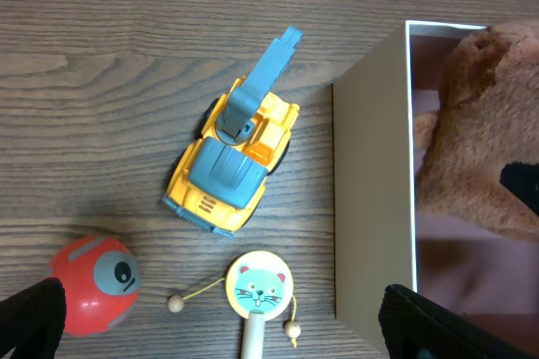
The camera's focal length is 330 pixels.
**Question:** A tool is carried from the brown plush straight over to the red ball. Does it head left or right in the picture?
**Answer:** left

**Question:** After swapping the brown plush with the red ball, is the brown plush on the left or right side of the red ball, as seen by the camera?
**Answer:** left

